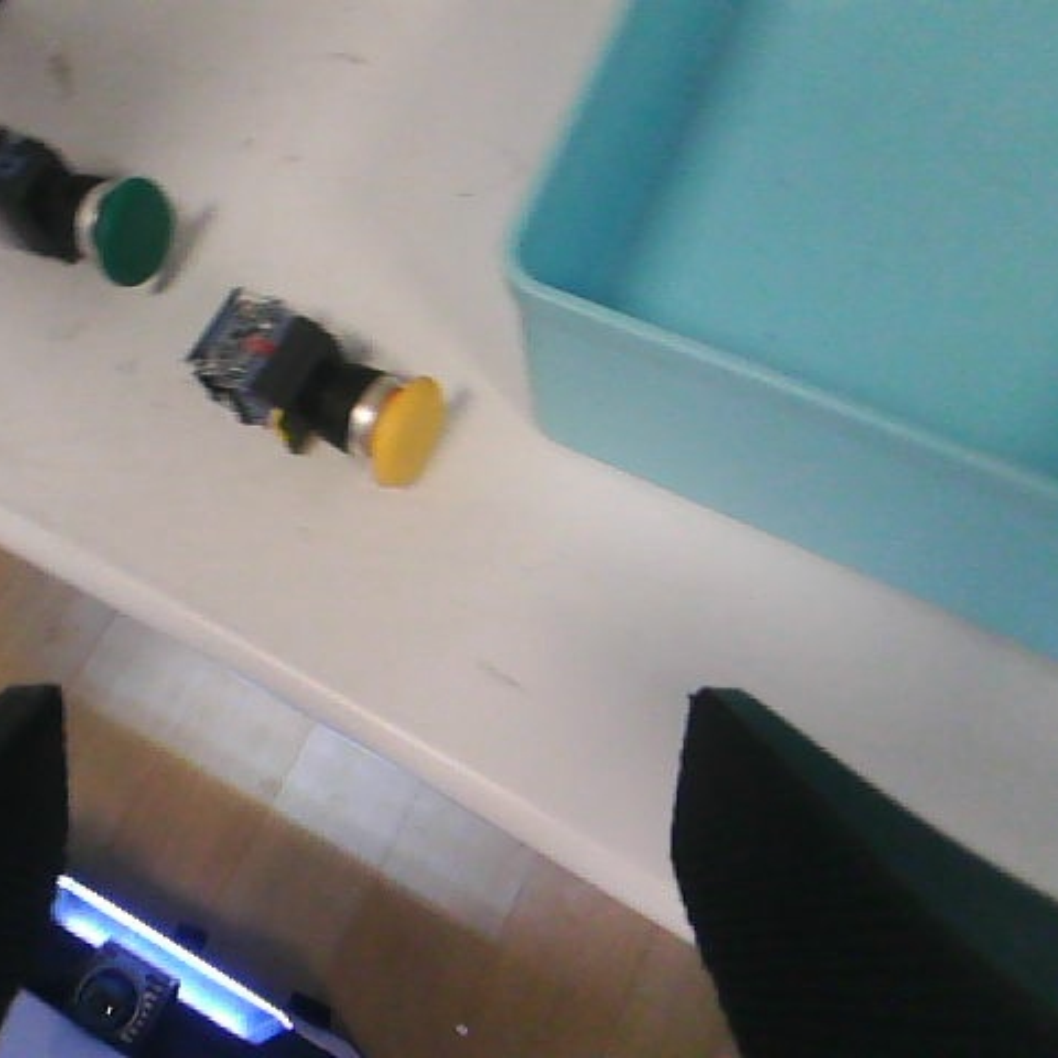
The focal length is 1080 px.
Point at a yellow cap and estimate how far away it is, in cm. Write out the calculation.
Pixel: (406, 435)
Edges: (384, 483), (429, 377)
Size in the image = sqrt((429 - 384)**2 + (483 - 377)**2) = 115 px
Physical size ~ 3.6 cm
Distance from the camera = focal length * physical size / size in the image = 1080 * 3.6 / 115 = 33.8 cm
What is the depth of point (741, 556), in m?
0.342
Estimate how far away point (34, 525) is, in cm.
36.6
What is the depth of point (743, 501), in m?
0.327
